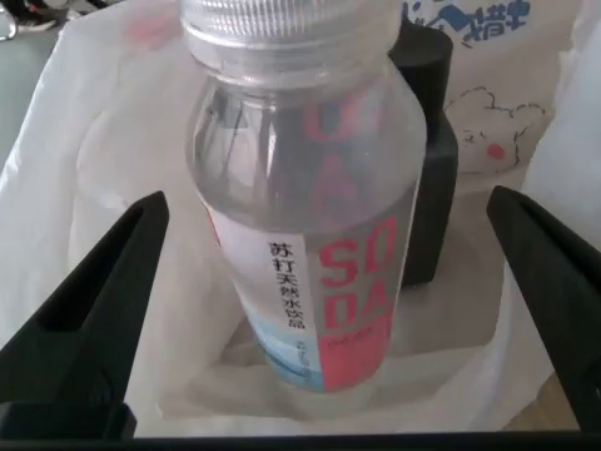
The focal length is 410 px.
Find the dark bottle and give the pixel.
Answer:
(431,163)

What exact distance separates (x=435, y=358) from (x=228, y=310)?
0.11m

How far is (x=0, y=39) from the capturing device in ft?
7.82

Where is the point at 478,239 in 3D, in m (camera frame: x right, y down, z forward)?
(0.107, 0.008, 0.248)

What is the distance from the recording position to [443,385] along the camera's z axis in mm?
198

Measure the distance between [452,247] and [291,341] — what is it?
5.41 inches

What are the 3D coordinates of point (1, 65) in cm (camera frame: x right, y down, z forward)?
(-160.1, -85.8, 216.0)

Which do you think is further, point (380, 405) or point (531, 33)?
point (531, 33)

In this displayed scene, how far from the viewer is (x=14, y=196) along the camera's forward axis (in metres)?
0.16

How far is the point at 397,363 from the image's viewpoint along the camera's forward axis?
0.21 meters

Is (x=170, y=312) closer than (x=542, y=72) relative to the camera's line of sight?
Yes

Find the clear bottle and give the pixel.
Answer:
(314, 214)

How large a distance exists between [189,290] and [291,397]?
7.3cm

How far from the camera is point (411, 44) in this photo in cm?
15.7

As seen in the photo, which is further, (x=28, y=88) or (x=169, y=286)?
(x=28, y=88)

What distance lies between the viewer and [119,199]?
17.5cm

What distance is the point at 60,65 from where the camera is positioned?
166mm

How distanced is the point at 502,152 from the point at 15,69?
101.84 inches

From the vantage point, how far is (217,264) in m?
0.22
